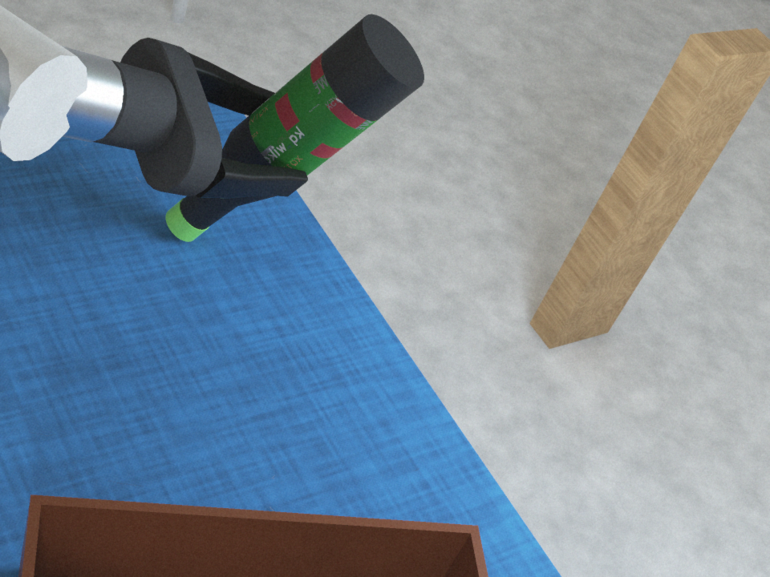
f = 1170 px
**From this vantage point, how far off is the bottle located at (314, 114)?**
80.1cm or so.

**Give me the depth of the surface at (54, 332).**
Looks like 81.2cm.

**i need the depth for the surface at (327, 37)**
I'd estimate 250.0cm.

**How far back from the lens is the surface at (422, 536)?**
Around 69.8cm.

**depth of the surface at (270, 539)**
The depth is 68.1cm.

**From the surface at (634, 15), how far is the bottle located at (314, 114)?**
About 237.1cm apart.

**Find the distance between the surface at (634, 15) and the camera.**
That's 299.6cm.

